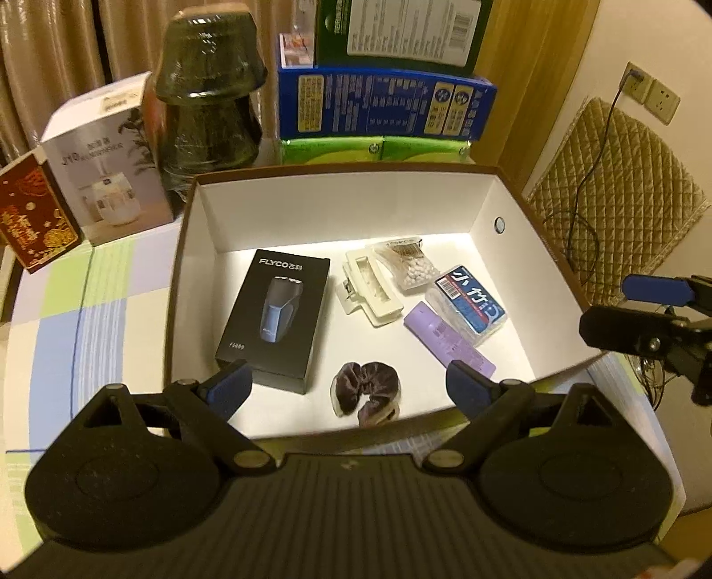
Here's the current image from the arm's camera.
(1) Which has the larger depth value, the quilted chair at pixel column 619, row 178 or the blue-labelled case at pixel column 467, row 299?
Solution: the quilted chair
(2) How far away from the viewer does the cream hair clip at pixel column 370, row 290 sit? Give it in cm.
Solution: 34.3 centimeters
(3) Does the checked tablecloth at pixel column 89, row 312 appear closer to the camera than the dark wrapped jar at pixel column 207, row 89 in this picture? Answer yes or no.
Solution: no
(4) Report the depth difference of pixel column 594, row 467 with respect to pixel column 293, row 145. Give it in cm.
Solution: -33.7 centimeters
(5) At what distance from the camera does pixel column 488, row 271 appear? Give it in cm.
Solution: 40.7 centimeters
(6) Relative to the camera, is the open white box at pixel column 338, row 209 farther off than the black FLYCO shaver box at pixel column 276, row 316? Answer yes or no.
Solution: yes
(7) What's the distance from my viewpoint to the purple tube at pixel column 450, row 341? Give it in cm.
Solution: 31.8 centimeters
